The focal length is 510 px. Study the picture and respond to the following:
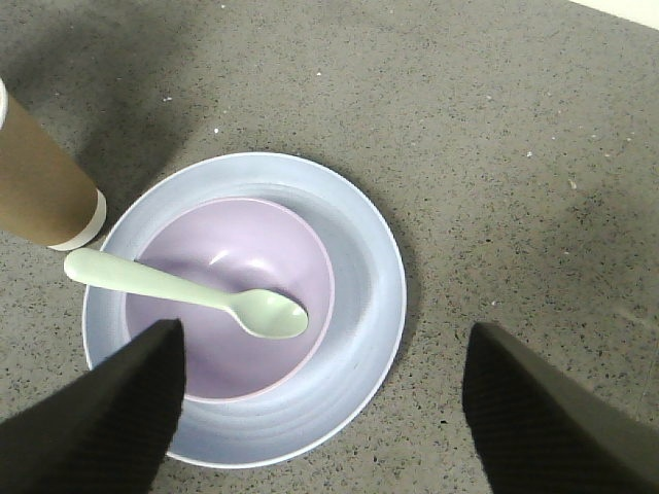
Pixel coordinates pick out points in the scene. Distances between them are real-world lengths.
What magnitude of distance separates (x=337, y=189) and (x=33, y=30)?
375mm

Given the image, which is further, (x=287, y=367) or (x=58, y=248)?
(x=58, y=248)

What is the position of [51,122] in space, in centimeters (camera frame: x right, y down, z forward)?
(-25.1, -9.8, 46.5)

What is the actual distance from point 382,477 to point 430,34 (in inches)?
15.20

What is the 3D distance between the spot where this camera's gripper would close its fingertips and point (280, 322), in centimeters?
23.3

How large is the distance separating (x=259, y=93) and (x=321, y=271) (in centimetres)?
21.2

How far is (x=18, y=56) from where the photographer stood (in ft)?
1.654

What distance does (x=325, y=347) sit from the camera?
0.356m

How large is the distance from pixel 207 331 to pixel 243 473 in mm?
96

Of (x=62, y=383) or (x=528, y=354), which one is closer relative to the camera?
(x=528, y=354)

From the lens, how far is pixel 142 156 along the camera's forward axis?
1.452ft

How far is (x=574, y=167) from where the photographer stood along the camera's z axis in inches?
16.44

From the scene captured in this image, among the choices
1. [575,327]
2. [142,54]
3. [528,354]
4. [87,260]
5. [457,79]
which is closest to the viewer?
[528,354]

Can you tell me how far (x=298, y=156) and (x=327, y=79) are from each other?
8.8 cm

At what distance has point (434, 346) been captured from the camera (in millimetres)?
360

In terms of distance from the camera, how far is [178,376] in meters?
0.112

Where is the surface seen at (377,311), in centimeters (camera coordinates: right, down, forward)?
(3.3, 5.6, 35.7)

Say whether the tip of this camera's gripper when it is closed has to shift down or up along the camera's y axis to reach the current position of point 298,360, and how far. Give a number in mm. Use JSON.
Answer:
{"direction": "down", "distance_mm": 49}

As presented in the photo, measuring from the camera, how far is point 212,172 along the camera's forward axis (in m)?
0.404

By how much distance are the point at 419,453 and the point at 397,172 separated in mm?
213

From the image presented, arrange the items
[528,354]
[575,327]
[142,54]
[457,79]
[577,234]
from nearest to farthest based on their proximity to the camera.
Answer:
[528,354] < [575,327] < [577,234] < [457,79] < [142,54]

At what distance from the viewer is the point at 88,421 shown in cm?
7.5

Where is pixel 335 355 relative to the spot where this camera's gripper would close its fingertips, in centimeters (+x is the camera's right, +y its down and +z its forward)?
(0.4, 5.6, 23.3)

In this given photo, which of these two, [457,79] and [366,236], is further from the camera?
[457,79]

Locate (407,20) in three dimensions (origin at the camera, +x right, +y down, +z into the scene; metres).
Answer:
(0.075, -0.206, 0.499)

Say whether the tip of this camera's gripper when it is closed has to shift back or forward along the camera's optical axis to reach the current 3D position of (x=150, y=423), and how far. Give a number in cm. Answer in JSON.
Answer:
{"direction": "back", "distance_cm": 2.3}

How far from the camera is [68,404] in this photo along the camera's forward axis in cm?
7.9
